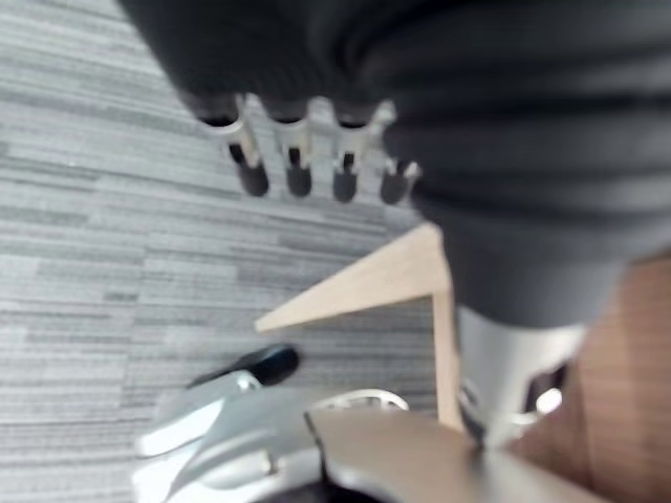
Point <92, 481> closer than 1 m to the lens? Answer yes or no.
Yes.
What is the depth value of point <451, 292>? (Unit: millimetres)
The camera is 73 mm from point <451, 292>.
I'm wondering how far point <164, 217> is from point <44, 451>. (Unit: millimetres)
Straight line: 395 mm.
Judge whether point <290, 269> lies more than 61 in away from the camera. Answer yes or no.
No.
